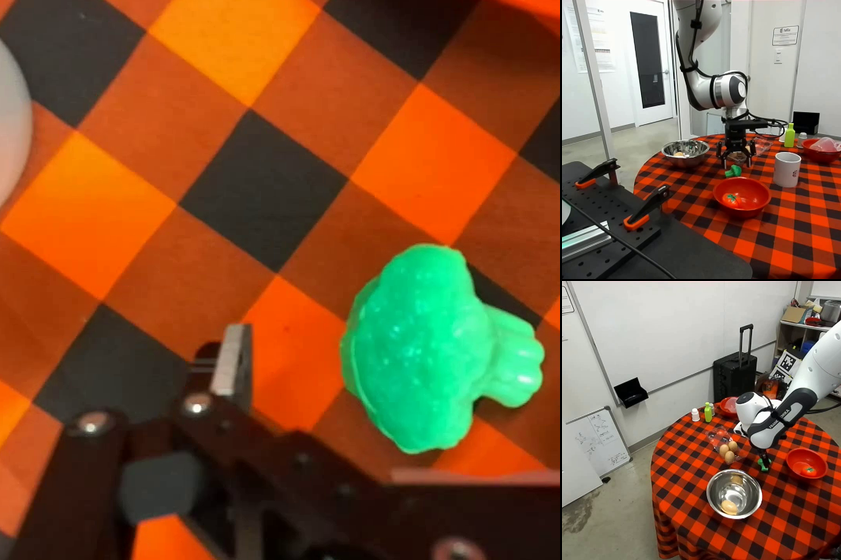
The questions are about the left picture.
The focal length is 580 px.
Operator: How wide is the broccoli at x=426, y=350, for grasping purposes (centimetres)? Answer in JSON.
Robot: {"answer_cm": 4.9}
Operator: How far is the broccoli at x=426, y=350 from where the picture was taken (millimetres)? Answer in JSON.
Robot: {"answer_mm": 157}
